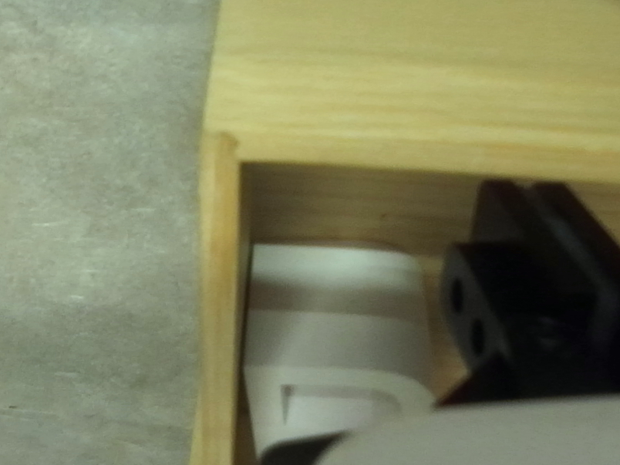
Question: Tell me the depth offset from point 347,168 to point 18,326. Give it in centimeters.
Answer: 7.8 cm

Question: How much distance separates the camera from point 542,358 in centimeters?
Answer: 11.7 cm

Question: From point 136,112, how far is point 18,326 in centimeters?
Answer: 11.6 cm

Question: What distance is there between point 347,168 and point 154,348 in centimeters?
Answer: 12.0 cm

Question: Determine whether point 136,112 is located at a distance greater than 10 cm from the camera. Write 1 for yes and 0 for no.
Answer: 1

Question: what is the distance from camera to point 128,391 minus the distance to point 350,256
Give it in centimeters.
Answer: 9.0 cm

Question: What distance is there between point 542,358 and point 350,256 in centimeters?
Answer: 10.6 cm

